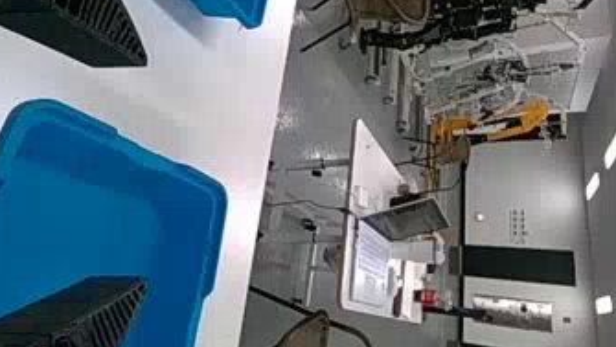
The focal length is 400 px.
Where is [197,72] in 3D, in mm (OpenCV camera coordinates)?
(-146, -133, 517)

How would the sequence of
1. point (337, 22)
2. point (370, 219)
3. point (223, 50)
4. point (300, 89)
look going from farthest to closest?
1. point (337, 22)
2. point (300, 89)
3. point (370, 219)
4. point (223, 50)

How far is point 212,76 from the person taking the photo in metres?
0.547

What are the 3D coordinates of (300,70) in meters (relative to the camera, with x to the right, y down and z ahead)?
(-0.050, -0.649, 2.507)

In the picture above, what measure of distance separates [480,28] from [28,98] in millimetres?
3407

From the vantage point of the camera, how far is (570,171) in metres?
7.474

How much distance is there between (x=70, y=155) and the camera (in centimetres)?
32.8

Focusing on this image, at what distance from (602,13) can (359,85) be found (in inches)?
183.72

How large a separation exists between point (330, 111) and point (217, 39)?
238.1 cm

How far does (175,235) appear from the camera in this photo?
44.3 centimetres

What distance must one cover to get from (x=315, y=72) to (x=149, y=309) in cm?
241.8

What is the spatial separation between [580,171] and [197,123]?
8.562 meters

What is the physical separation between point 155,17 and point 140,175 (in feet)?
0.649

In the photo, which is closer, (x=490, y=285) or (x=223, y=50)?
(x=223, y=50)

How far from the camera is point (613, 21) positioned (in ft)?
19.323

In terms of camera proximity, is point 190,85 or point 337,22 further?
point 337,22

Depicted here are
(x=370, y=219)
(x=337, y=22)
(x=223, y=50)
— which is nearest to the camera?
(x=223, y=50)

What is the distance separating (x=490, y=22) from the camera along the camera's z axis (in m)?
3.084

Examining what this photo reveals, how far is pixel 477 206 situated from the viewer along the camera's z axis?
7.971 meters

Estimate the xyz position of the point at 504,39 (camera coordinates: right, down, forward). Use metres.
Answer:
(2.256, -1.548, 4.666)

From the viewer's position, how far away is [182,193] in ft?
1.406

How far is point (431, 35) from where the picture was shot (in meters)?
3.285

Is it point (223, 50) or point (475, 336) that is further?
point (475, 336)
